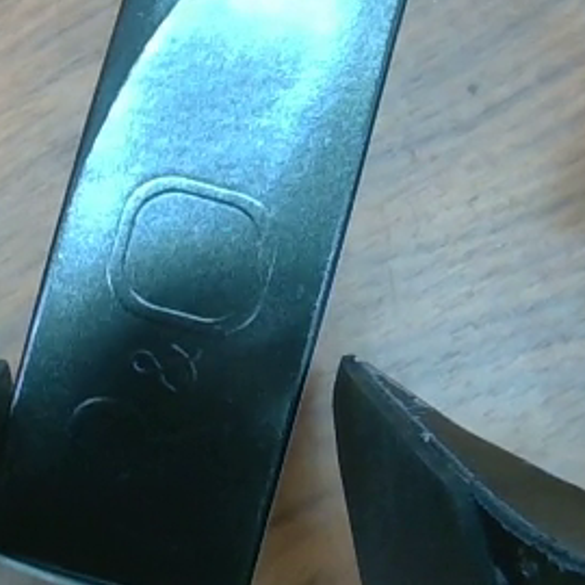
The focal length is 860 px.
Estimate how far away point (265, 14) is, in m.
0.121
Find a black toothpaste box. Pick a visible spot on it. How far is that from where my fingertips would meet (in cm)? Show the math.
Where the fingertips would meet: at (171, 385), depth ~ 14.9 cm
Black toothpaste box: at (245, 61), depth ~ 12.1 cm
Forward = object depth - fingertip depth = 12.1 - 14.9 = -2.8 cm
Right of the fingertips ~ 1.1 cm
Down from the fingertips ~ -4.9 cm
Straight-line distance = sqrt(forward**2 + right**2 + down**2) = sqrt((-2.8)**2 + 1.1**2 + (-4.9)**2) = 5.7 cm
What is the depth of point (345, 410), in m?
0.146
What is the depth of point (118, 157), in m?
0.121
